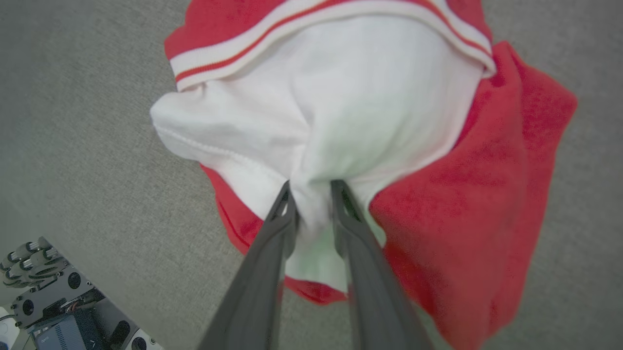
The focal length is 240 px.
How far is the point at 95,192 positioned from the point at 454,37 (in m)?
0.211

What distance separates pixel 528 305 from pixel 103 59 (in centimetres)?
27.0

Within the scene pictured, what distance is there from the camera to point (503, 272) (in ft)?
0.330

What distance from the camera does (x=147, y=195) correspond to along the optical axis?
5.40 inches

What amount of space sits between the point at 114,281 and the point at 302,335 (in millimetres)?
121

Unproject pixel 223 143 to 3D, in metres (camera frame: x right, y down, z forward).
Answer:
(-0.038, -0.013, 0.105)

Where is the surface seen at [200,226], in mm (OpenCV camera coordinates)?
(-60, 30, 131)

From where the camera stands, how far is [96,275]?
0.479 ft

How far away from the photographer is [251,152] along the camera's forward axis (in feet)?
0.346

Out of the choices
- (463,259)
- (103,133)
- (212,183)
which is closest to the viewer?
(463,259)

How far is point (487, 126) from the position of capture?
97mm

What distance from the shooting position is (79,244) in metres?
0.148

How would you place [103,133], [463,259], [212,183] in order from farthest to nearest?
[103,133]
[212,183]
[463,259]

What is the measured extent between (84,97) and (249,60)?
12.8 cm

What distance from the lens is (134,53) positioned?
14.2cm

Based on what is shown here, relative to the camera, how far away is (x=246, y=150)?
0.105 m

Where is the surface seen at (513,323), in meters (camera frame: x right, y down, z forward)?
(0.092, 0.069, 0.103)

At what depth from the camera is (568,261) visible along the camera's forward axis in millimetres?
101

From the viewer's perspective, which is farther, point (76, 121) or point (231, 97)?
point (76, 121)

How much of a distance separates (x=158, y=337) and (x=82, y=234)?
0.082 m

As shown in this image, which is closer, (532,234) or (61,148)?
(532,234)

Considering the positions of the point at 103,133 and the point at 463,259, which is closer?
the point at 463,259

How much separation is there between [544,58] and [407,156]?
0.091 metres
